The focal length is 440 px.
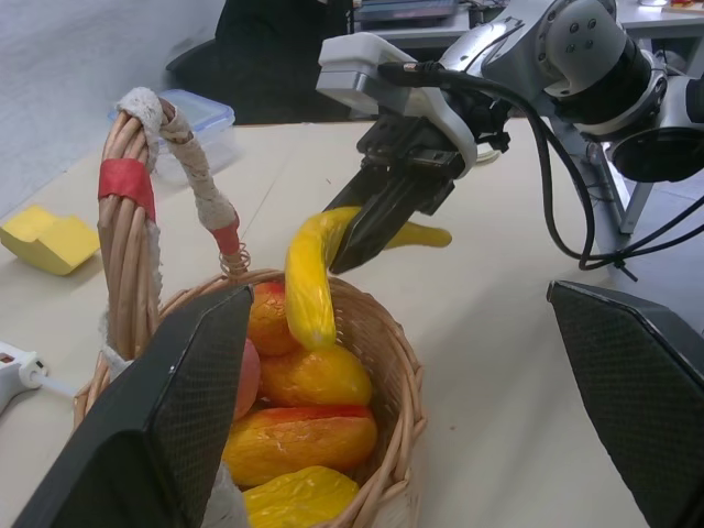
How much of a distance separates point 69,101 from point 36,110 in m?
0.062

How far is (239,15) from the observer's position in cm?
86.0

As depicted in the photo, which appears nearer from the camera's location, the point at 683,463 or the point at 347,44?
the point at 683,463

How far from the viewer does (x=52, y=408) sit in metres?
0.346

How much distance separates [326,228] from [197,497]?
0.162 metres

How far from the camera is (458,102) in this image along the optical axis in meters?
0.249

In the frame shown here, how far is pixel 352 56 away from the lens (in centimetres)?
19.7

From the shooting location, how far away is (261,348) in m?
0.296

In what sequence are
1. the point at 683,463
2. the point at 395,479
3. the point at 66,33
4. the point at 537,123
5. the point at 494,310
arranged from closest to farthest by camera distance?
1. the point at 683,463
2. the point at 395,479
3. the point at 537,123
4. the point at 494,310
5. the point at 66,33

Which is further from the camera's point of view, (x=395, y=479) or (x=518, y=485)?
(x=518, y=485)

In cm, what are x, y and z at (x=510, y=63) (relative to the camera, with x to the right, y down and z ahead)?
(9.4, -11.9, 25.3)

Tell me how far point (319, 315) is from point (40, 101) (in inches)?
27.69

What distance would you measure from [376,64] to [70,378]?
1.164ft

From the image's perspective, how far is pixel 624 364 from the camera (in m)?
0.076

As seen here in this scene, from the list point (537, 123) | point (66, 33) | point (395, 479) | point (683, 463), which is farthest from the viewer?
point (66, 33)

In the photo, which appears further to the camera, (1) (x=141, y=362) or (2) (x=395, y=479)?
(2) (x=395, y=479)

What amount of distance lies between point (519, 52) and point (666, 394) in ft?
0.788

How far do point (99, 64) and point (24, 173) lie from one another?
0.781ft

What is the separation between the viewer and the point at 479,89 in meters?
0.221

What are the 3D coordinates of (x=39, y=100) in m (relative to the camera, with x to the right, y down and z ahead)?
(-0.469, -0.248, 0.640)

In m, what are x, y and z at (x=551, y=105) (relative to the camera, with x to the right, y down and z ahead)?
(0.137, -0.110, 0.295)

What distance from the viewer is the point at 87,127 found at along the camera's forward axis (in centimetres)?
72.1

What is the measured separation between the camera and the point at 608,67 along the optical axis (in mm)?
262
